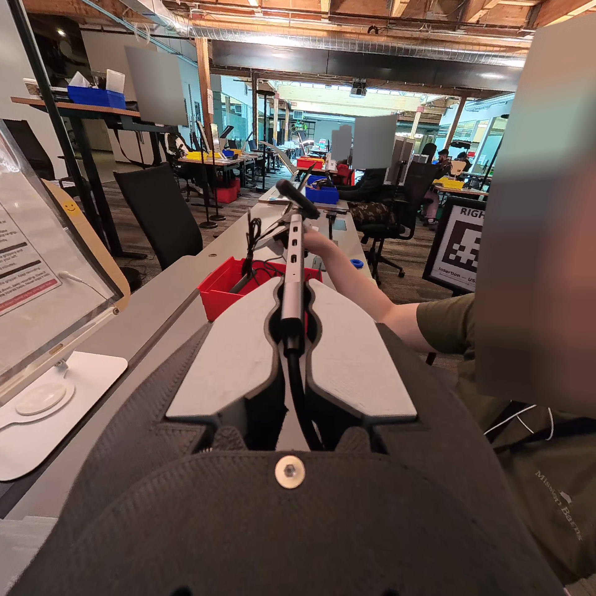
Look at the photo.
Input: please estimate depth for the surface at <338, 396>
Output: About 68 millimeters.
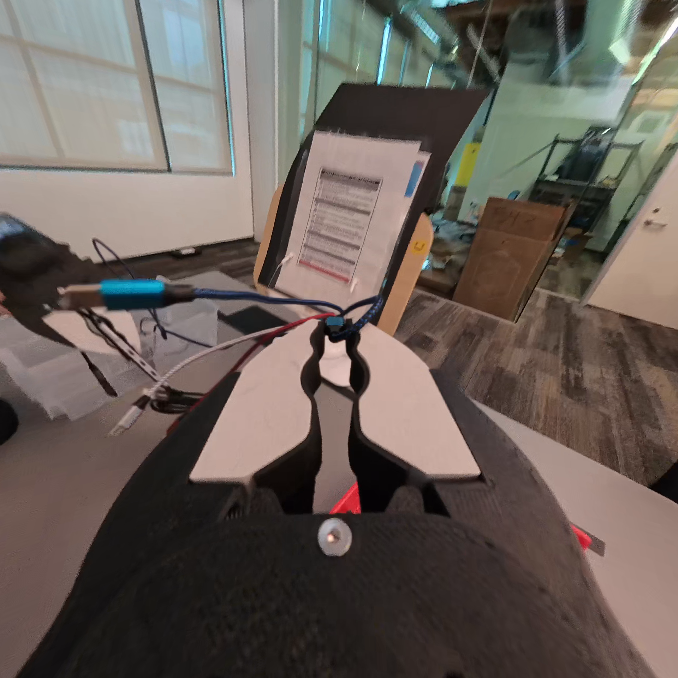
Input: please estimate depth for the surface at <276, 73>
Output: About 2713 millimeters.
